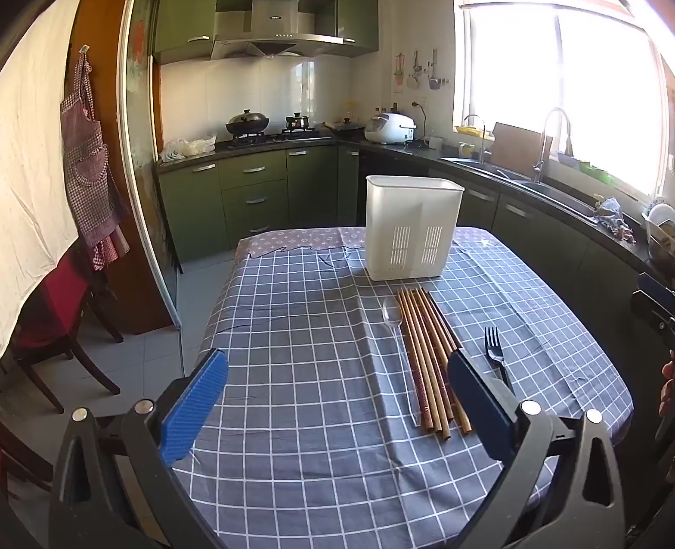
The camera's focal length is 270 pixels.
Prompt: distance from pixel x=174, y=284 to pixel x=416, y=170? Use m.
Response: 1.55 m

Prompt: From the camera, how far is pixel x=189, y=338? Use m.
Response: 1.21 m

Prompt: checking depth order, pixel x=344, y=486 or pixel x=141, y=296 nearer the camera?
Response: pixel x=344, y=486

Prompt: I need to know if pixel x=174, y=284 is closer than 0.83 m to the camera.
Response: no

